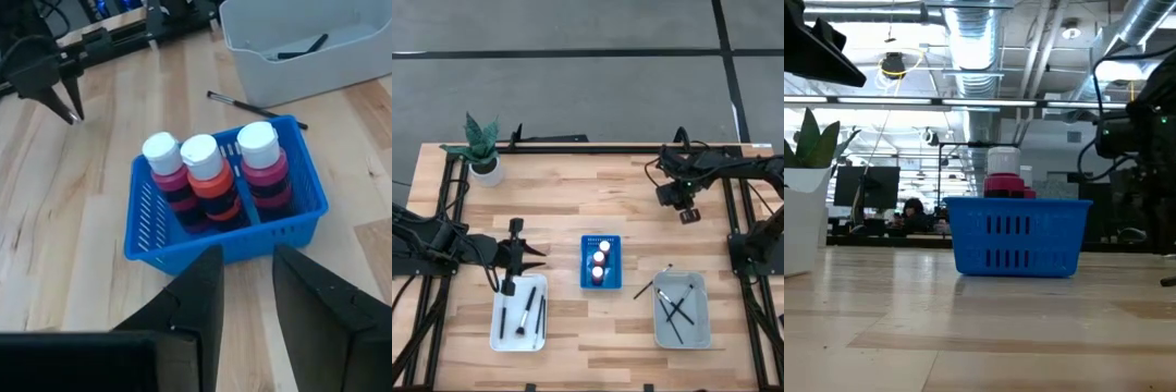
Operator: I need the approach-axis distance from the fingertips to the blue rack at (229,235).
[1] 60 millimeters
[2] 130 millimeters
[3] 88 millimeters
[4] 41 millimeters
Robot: 2
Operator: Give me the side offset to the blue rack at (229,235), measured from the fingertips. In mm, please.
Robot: 4 millimeters left.
